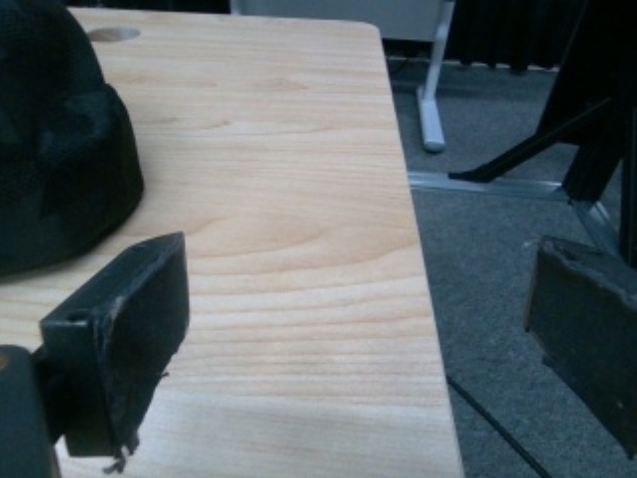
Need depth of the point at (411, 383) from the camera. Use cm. From the viewpoint of this photo, the point at (411, 383) is 14.2 centimetres away.
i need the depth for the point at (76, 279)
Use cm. In camera coordinates, the point at (76, 279) has a depth of 16.9 centimetres.
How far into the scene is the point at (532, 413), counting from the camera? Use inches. The estimated depth of the point at (532, 413) from the camera is 30.0 inches.
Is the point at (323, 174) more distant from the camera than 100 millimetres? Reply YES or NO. YES
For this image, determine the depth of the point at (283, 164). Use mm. Measured from the camera, the point at (283, 164) is 239 millimetres away.
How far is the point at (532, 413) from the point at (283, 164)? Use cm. distance from the point at (532, 413) to the point at (283, 164) is roughly 74.2 centimetres
